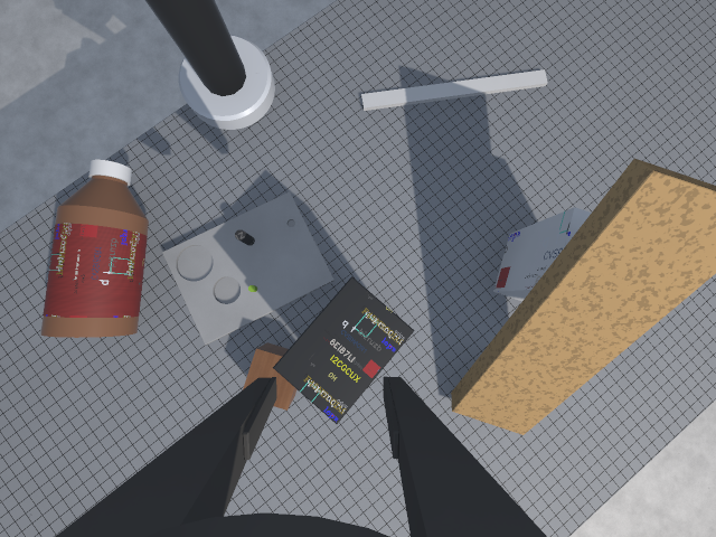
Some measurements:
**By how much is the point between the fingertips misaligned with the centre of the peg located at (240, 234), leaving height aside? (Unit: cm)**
12.5

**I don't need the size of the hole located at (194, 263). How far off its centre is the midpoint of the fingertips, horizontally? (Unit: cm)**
15.4

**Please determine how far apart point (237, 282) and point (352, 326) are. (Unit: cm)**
16.5

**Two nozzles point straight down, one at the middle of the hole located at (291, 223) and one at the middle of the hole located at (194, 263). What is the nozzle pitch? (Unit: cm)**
9.8

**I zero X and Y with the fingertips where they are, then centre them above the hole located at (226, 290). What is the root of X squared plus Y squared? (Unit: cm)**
11.5

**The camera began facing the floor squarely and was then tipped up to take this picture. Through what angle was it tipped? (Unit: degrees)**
6

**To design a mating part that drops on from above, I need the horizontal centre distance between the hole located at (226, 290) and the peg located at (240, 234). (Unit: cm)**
5.1

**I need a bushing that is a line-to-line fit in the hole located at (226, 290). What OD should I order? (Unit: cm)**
2.6

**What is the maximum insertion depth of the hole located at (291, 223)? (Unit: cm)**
0.4

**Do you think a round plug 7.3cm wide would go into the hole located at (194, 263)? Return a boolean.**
false

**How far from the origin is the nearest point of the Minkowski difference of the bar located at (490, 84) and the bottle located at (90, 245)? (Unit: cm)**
22.8

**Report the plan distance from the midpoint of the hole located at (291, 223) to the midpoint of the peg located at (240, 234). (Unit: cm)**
4.3

